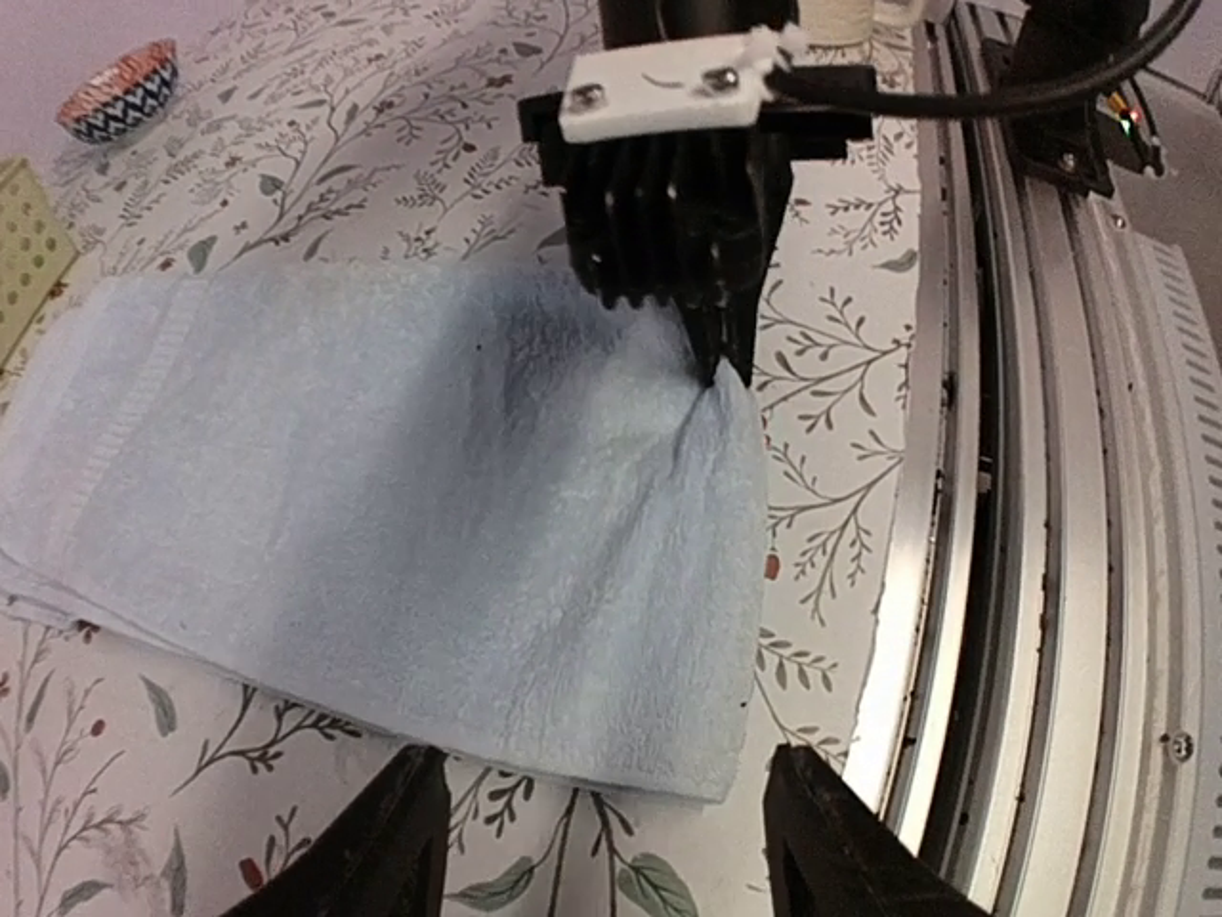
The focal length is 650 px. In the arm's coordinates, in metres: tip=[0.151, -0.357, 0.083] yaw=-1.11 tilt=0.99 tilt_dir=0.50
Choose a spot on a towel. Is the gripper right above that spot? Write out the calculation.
Towel: at (447, 507)
Spot straight below the gripper: (623, 790)
Error right in the image ≈ -0.057 m
Error up in the image ≈ 0.089 m
Image right, in the arm's axes = (cos(yaw), sin(yaw)) = (cos(-1.11), sin(-1.11)) = (0.445, -0.896)
Image up, in the arm's axes = (-sin(yaw), cos(yaw)) = (0.896, 0.445)
Move = error right × image right + error up × image up = -0.057 × (0.445, -0.896) + 0.089 × (0.896, 0.445) = (0.054, 0.091) m
Target = tip + move = (0.151, -0.357) + (0.054, 0.091) = (0.205, -0.266) m
Length of the move = √(0.054² + 0.091²) = 0.106 m
Lined up (within 0.02 m)? 0.106 ≥ 0.02, so no
